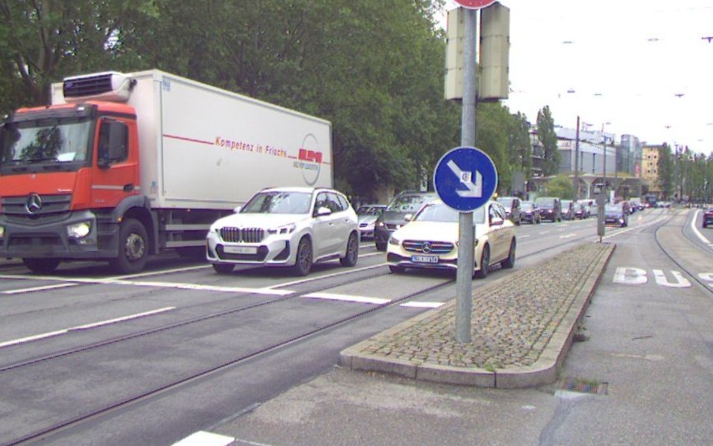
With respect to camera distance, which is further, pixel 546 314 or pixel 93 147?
pixel 93 147

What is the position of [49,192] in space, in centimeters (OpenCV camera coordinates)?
(-544, -50, 1366)

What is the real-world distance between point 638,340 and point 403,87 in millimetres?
51812

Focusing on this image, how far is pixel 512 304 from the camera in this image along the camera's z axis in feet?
32.3

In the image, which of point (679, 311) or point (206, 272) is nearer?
point (679, 311)

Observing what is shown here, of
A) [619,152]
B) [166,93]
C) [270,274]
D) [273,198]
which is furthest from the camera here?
[273,198]

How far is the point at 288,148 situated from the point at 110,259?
706cm

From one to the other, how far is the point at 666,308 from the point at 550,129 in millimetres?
4847

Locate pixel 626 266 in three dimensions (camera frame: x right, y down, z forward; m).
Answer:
(5.55, 0.85, 17.40)

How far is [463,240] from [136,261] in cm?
614

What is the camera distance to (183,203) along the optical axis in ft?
57.8

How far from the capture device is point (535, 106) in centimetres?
748

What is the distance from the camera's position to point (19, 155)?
547 inches

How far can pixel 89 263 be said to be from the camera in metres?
14.2

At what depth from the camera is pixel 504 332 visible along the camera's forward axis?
7789 mm

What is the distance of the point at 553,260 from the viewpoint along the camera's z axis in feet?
54.5

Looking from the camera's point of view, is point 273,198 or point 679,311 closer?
point 679,311

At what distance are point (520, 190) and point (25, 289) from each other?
21.4ft

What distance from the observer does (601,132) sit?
7.41 m

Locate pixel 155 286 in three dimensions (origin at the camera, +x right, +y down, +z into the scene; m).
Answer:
(-2.83, 0.86, 11.03)

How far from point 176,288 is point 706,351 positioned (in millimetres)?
6315

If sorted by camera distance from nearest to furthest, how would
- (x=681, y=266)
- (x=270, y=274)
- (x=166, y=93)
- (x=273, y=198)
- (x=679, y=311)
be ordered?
(x=679, y=311), (x=270, y=274), (x=166, y=93), (x=273, y=198), (x=681, y=266)

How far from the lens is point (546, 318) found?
9048 mm
